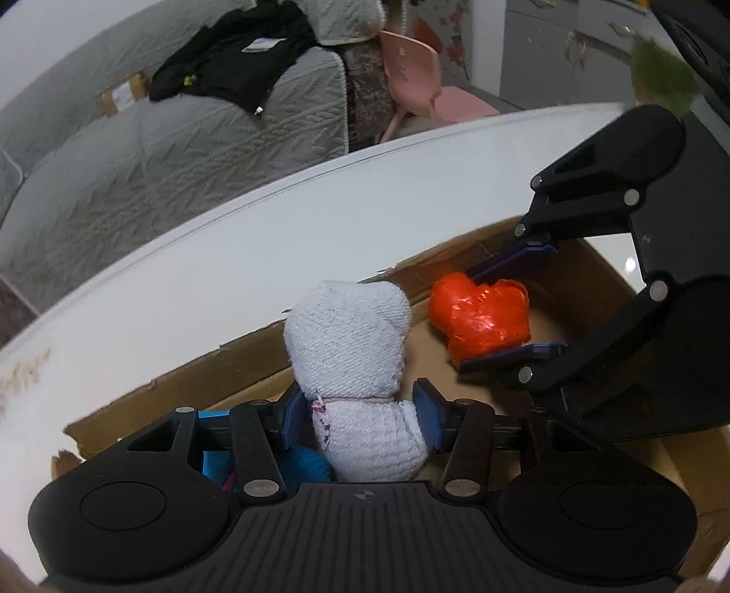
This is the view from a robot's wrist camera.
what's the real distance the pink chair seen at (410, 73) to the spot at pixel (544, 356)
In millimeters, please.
approx. 861 mm
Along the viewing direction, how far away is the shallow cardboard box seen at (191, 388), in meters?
approx. 0.144 m
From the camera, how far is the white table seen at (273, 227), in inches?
approx. 9.1 in
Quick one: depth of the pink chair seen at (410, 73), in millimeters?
approx. 725 mm
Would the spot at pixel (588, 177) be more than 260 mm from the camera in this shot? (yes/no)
no
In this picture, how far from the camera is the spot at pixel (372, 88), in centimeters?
approx. 78.6 cm
